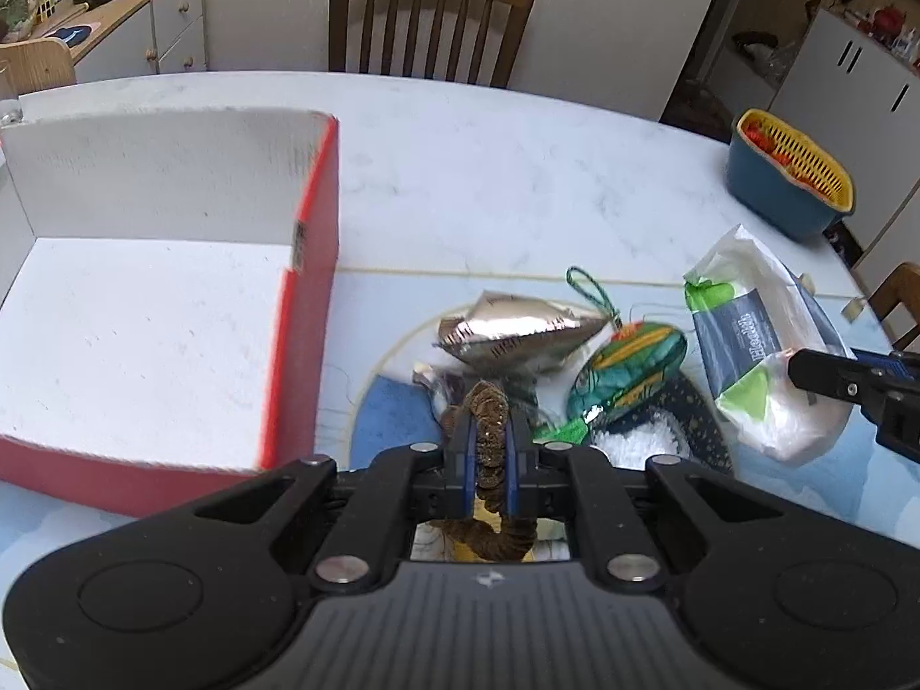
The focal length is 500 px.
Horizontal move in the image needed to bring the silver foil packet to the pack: right.
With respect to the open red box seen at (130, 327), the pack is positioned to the right in the frame.
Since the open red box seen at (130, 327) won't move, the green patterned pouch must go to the left in the image to meet it.
